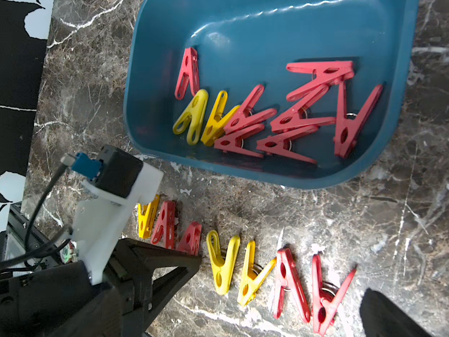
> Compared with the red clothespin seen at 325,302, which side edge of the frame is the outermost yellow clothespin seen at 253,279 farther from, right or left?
right
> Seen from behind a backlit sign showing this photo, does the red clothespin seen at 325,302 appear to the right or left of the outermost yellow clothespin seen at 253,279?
left
